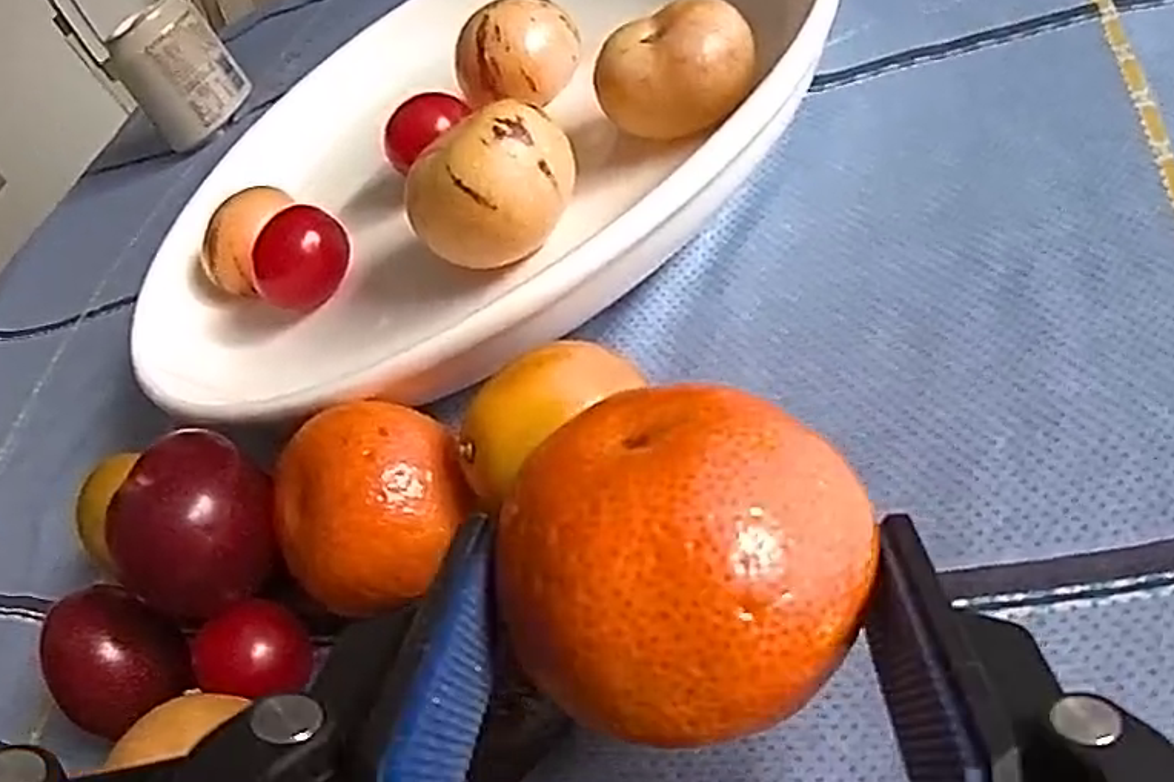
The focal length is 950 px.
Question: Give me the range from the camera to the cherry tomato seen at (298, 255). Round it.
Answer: About 27 cm

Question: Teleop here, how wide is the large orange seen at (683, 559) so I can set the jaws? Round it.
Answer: About 4 cm

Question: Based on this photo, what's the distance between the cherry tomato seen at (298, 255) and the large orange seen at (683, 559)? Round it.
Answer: About 21 cm

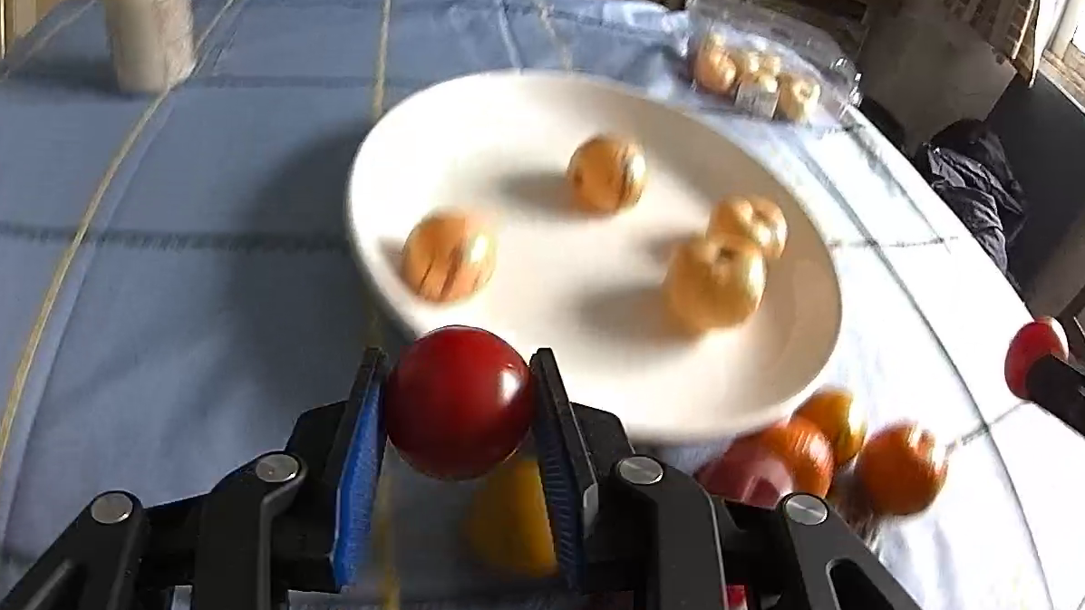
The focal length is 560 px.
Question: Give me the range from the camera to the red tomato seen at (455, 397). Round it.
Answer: About 10 cm

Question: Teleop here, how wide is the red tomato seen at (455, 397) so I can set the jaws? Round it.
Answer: About 3 cm

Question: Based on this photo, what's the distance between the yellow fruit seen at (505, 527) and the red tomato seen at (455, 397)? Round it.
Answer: About 7 cm

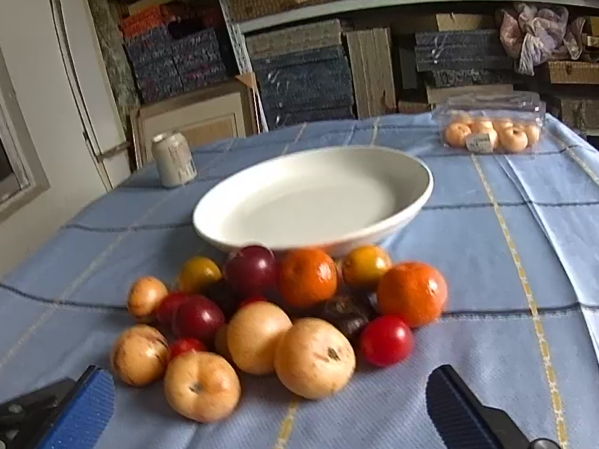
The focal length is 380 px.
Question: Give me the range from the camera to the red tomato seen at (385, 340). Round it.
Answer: About 21 cm

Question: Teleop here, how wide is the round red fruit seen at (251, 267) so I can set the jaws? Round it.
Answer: About 4 cm

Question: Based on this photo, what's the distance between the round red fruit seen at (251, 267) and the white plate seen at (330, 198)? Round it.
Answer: About 20 cm

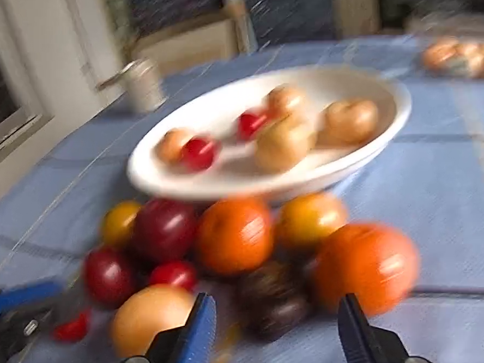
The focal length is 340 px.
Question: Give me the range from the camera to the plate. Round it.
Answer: About 38 cm

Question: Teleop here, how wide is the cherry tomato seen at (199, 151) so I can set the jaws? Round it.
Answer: About 3 cm

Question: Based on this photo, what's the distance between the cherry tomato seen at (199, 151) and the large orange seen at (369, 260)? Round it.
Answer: About 19 cm

